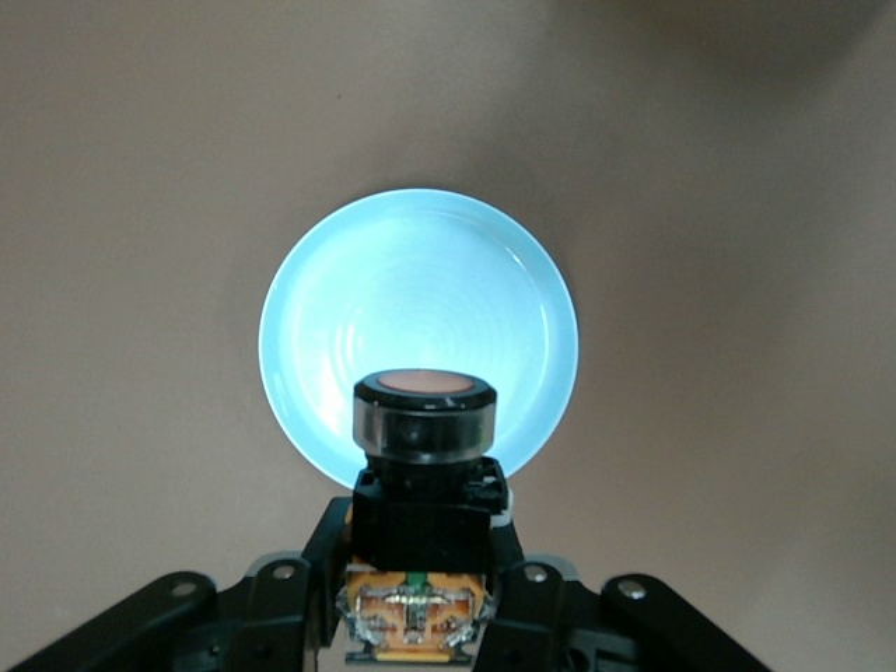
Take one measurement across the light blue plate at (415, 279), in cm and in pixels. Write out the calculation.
Physical size ≈ 18.4 cm
Edges: (260, 346), (575, 324)
Size in pixels = √((575 − 260)² + (346 − 324)²) = 316 px
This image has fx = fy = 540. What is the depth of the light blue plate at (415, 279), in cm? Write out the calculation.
Distance = focal length × physical size ÷ size in pixels = 540 × 18.4 ÷ 316 = 31.4 cm
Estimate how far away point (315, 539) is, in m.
0.135
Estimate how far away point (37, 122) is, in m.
0.299
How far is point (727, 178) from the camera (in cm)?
32.8
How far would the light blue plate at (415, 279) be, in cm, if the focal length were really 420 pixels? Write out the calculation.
Distance = focal length × physical size ÷ size in pixels = 420 × 18.4 ÷ 316 = 24.5 cm
